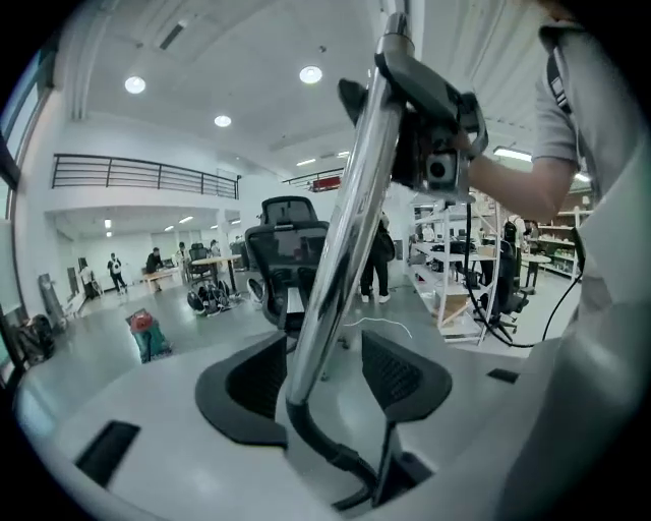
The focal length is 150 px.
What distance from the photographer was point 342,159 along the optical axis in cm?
834.3

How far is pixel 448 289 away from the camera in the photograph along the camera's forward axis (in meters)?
1.42

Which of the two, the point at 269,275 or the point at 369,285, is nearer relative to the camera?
the point at 269,275

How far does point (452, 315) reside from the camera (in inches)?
52.55

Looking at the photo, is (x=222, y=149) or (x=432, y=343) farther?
(x=222, y=149)

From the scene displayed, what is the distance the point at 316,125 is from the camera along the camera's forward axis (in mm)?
5426

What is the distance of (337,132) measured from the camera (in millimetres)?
6043

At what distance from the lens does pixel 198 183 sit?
13.885 feet

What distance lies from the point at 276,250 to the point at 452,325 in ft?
7.04

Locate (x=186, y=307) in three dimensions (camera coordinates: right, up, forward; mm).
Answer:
(-2527, -913, 2134)

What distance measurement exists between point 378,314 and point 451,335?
92.5cm

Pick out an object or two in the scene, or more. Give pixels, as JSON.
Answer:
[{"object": "wand", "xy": [351, 205]}]

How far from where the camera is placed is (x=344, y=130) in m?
5.90

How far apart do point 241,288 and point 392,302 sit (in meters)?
3.11

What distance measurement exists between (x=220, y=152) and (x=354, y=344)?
27.387 ft

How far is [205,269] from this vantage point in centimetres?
354.0

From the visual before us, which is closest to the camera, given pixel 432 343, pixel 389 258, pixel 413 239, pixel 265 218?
pixel 265 218

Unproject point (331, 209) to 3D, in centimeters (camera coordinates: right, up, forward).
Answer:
(13.9, 152.5, 471.4)
